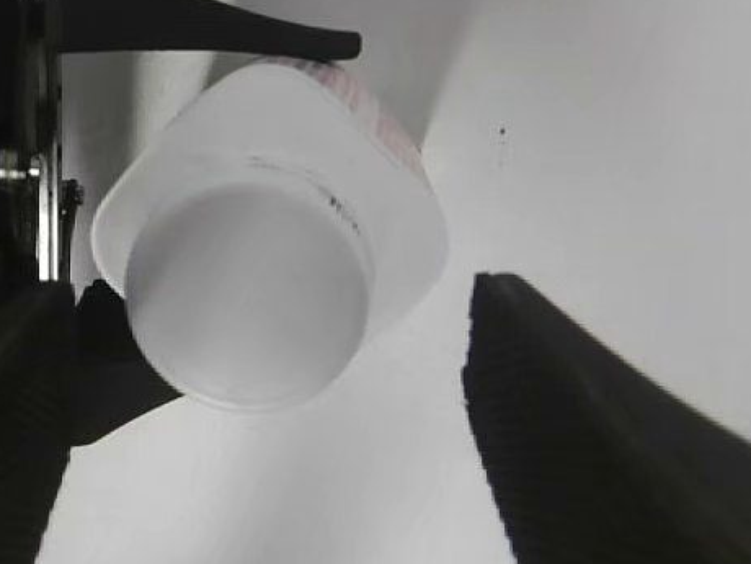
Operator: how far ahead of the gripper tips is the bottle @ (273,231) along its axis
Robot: 0.2 in more.
